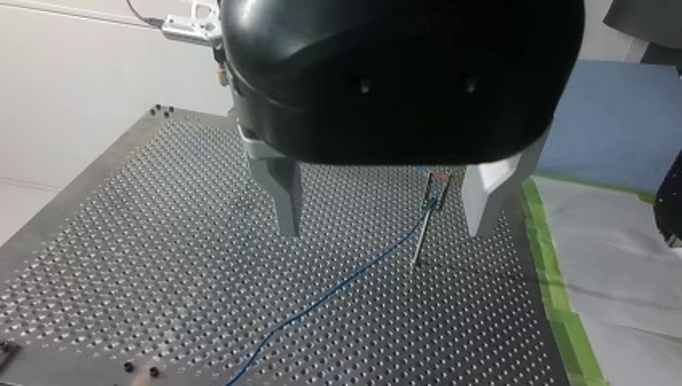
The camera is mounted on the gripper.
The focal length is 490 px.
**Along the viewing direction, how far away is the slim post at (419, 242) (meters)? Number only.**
0.758

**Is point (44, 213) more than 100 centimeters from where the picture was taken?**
Nope.

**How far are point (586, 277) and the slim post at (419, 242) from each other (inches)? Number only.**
11.8

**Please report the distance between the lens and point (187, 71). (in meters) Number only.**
1.543

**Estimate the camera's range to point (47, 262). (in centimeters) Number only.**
67.2

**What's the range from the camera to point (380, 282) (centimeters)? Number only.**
73.1

